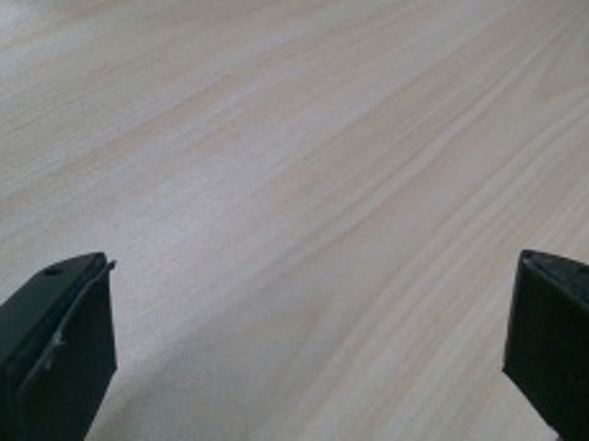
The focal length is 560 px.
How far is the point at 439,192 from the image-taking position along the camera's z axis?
0.188 meters

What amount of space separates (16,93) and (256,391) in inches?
4.34

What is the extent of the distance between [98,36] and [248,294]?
9.9 centimetres

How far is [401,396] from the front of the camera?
0.148m

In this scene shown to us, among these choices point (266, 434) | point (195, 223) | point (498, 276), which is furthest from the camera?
point (498, 276)

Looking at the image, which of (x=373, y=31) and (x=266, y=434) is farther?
(x=373, y=31)

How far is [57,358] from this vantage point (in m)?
0.073

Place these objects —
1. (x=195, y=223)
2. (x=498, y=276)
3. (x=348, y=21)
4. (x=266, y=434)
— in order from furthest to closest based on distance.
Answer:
1. (x=348, y=21)
2. (x=498, y=276)
3. (x=195, y=223)
4. (x=266, y=434)

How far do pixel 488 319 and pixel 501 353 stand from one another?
10mm

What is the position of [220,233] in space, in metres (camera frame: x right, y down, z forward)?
(-0.021, 0.004, 0.156)

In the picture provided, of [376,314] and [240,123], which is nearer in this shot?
[376,314]

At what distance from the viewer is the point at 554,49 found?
24.9cm

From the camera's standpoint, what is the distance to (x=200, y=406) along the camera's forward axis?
5.15 inches

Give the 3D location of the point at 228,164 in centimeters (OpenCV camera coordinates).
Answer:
(-2.0, -1.7, 16.9)

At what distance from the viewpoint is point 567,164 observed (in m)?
0.214

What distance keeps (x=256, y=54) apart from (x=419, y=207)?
0.077 metres

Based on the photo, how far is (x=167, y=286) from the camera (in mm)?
144

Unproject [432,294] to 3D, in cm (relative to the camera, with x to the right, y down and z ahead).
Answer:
(4.1, 2.2, 16.7)

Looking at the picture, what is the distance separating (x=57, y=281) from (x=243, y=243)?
0.253ft

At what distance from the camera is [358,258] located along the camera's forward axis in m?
0.166

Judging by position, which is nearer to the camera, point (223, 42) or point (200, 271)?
point (200, 271)

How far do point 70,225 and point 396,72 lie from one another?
0.131 m

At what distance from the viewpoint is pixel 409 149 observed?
194 millimetres
